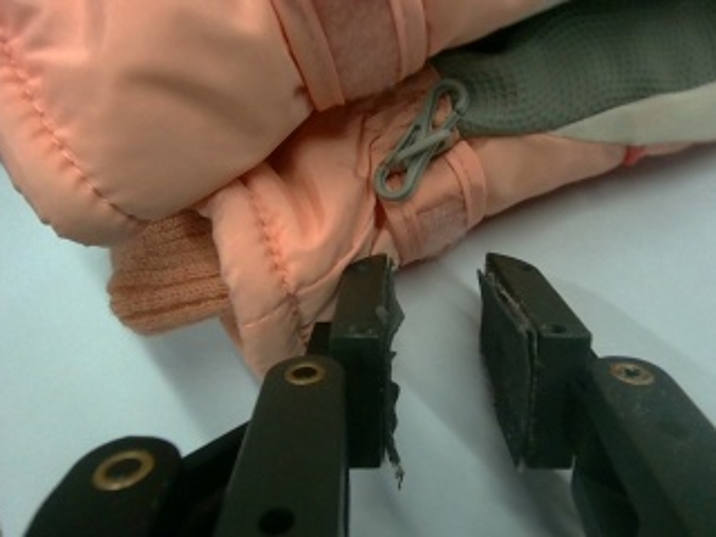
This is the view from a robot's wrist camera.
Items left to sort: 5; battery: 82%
Q1. How far is the glove at pixel [146, 101] from where the picture was taken? Give it in cm. Tell me briefly.
A1. The camera is 9.8 cm from the glove at pixel [146, 101].

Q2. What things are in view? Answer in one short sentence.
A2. There are padded peach-pink gloves, a grey clip and a black gripper on a pale surface.

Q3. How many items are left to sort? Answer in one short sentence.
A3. There are 5 items left to sort.

Q4. Is the gap between the camera and point [262, 421] smaller than 9.2 cm?
A4. yes

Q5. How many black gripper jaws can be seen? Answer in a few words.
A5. Two gripper jaws.

Q6. need distance the glove at pixel [146, 101] to the grey clip at pixel [419, 139]
Give it in cm. Tell me briefly.
A6. 5.9 cm

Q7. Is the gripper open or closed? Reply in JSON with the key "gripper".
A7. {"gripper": "open"}

Q8. whats closer to the camera the grey clip at pixel [419, 139] or point [236, 27]
Tell me briefly.
A8. The nearer one is point [236, 27].

